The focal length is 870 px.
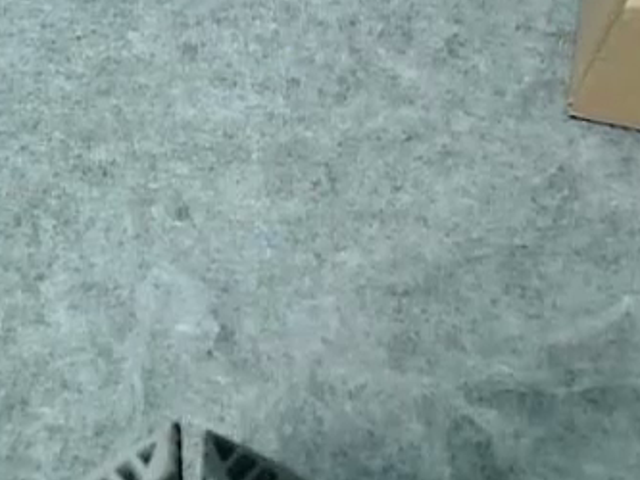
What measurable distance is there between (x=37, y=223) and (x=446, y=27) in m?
0.123

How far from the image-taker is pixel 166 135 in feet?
0.753

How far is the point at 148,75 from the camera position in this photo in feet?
0.783

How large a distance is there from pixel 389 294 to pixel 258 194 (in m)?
0.042

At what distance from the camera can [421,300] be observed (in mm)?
209

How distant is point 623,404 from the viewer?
0.654 ft

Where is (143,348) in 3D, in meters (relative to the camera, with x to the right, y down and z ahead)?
(-0.042, 0.026, 0.202)

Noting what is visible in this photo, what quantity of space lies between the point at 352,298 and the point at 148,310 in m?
0.049

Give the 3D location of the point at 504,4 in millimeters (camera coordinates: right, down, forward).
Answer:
(52, -66, 255)

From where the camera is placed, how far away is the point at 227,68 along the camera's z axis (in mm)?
239

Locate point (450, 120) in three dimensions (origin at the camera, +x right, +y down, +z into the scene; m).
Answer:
(0.034, -0.031, 0.233)

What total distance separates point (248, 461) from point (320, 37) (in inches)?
5.95

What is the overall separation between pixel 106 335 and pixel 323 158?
0.071 meters

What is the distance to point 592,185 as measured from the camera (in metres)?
0.226

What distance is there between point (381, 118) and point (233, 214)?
0.157 ft

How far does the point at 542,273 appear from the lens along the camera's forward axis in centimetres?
21.3

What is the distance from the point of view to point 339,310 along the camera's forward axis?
20.8 centimetres

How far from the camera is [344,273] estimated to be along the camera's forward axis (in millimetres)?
212
